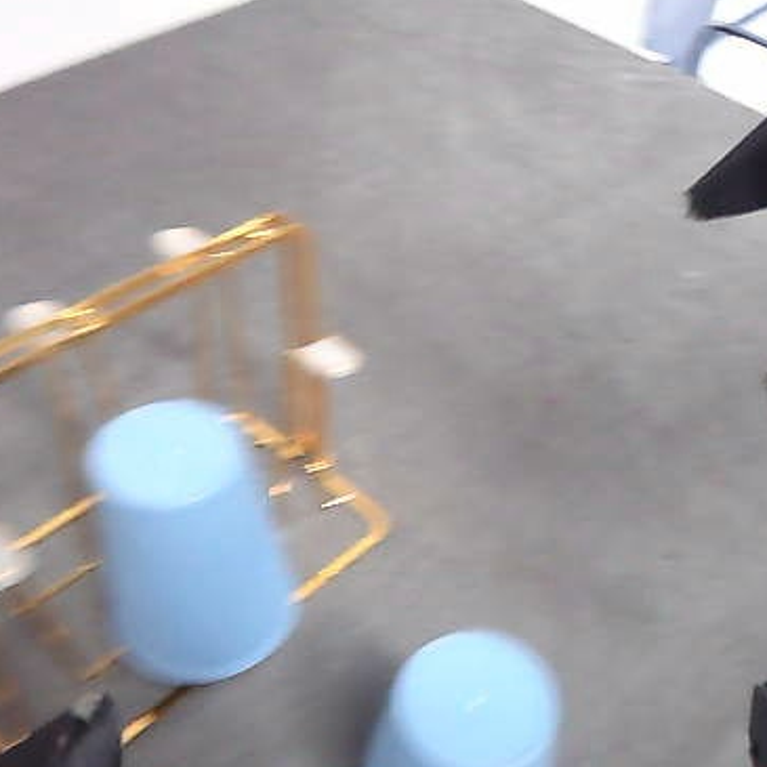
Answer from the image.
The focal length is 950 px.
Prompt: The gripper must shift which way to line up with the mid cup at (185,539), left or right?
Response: left

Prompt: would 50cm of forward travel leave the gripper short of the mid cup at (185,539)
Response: no

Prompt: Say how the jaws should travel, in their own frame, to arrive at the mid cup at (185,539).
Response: left by 9.7cm, down by 7.4cm and forward by 22.9cm

